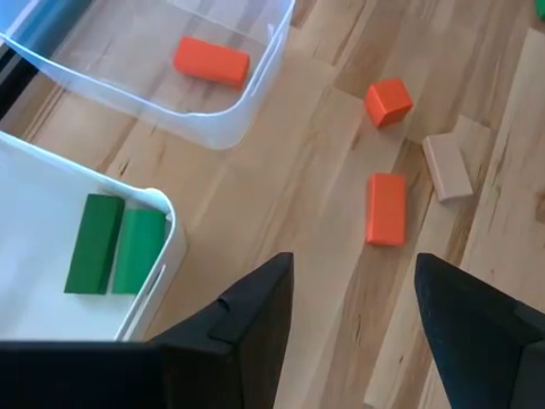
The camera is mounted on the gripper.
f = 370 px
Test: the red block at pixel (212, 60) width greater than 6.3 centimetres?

no

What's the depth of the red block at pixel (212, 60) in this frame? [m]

0.315

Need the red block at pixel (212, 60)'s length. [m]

0.063

